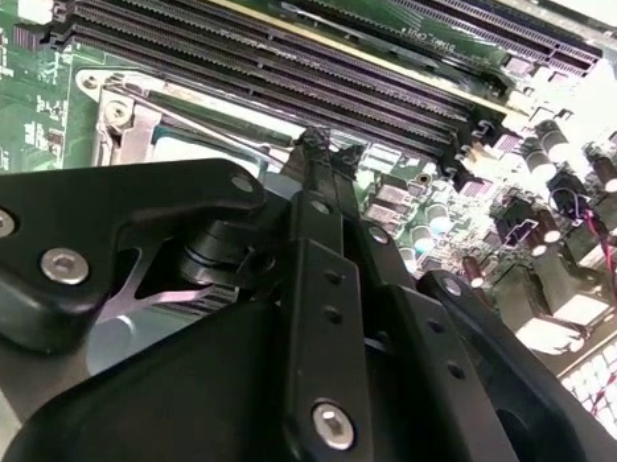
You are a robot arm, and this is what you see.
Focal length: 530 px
- does pixel <386, 192> exceed 0.5m in distance from the camera
- no
- Give me the range from the camera to pixel <323, 86>.
- 0.172m
- What is the direct line distance between pixel <501, 122> and pixel <539, 242>?
- 0.060m
- Has pixel <539, 242> got more than 0.09m of space between it and the camera?
- yes
- How far off is pixel <323, 86> from pixel <196, 132>?
- 0.048m
- Report the point-to-point distance between pixel <239, 148> and pixel <386, 192>.
- 0.057m
- Is pixel <72, 163> nearer to the camera than pixel <501, 122>, or the other way round?
- pixel <501, 122>
- Tell me the distance from the viewpoint to pixel <239, 148>.
- 0.186m
